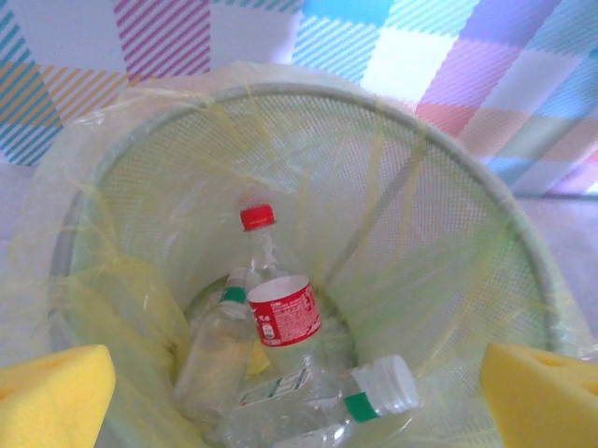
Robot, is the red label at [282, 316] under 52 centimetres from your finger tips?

Yep.

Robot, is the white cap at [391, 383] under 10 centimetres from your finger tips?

Nope.

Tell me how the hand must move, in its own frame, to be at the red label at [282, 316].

Left by 1.0 centimetres / down by 14.4 centimetres / forward by 18.9 centimetres.

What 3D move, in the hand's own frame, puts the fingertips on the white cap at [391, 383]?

Right by 7.3 centimetres / down by 15.2 centimetres / forward by 12.4 centimetres.

